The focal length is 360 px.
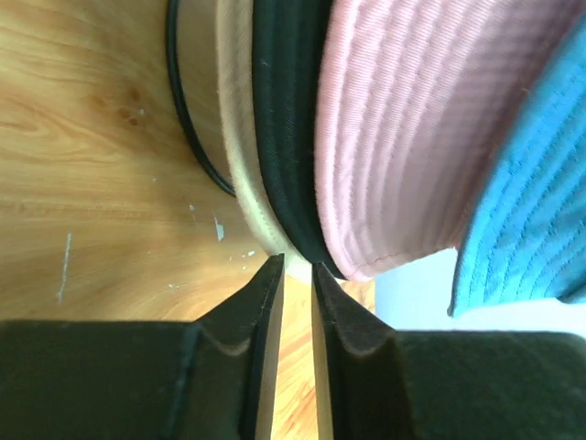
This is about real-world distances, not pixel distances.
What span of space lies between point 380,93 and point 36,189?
10.5 cm

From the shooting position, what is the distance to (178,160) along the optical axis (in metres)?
0.171

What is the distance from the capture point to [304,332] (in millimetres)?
346

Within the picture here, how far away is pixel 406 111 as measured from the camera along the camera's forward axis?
0.314 feet

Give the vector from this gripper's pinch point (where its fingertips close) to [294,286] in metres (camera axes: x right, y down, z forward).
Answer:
(-0.003, 0.037, 0.168)

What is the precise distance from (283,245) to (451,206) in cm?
6.3

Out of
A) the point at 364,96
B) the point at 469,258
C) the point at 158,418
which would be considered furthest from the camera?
the point at 469,258

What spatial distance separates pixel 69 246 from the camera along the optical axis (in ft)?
0.387

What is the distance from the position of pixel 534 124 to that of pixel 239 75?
0.246ft

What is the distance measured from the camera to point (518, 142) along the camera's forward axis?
8.8cm

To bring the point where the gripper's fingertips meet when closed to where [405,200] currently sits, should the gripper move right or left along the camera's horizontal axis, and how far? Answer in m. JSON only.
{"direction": "right", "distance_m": 0.036}

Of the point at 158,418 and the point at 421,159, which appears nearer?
the point at 158,418

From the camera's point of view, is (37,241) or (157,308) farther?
(157,308)

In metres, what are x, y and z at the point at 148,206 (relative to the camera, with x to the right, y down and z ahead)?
(-0.064, -0.007, 0.152)

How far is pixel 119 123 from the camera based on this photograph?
137 mm

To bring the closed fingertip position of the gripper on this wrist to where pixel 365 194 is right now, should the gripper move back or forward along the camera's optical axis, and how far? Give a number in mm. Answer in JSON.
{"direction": "back", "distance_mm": 31}

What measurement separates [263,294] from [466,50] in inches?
3.18

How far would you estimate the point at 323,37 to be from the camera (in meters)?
0.084

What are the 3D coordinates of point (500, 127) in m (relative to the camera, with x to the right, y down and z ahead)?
(0.054, -0.026, 0.095)

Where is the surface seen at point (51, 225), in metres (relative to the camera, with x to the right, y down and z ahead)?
(-0.078, 0.001, 0.112)

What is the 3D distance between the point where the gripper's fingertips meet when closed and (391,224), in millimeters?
44

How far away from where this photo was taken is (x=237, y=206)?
224mm

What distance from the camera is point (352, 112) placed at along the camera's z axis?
9.4 cm

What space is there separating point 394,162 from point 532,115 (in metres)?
0.037

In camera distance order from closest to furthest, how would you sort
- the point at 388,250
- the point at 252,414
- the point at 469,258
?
the point at 252,414 → the point at 469,258 → the point at 388,250

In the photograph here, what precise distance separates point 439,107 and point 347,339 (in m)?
0.065
